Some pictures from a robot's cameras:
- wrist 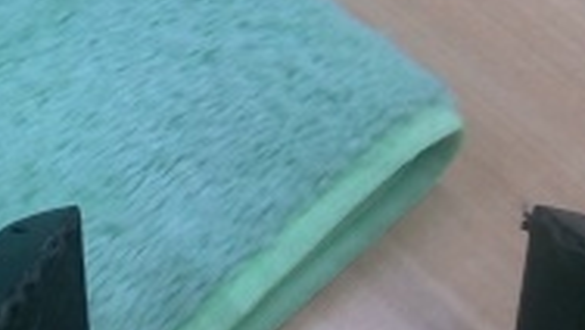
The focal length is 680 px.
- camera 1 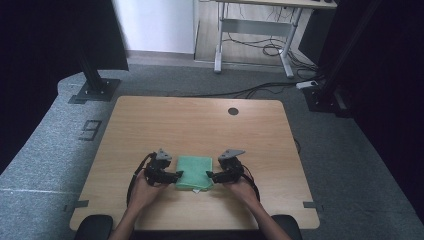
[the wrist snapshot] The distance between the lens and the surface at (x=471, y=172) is 14 cm.
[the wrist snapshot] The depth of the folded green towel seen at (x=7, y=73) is 13 cm.
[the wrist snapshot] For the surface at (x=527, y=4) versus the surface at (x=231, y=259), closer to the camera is the surface at (x=231, y=259).
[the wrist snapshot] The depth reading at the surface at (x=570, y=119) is 15 cm.
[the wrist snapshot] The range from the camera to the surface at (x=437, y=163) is 13 cm.
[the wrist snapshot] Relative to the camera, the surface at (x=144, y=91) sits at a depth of 12 cm.
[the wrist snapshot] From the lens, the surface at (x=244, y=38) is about 12 cm away.
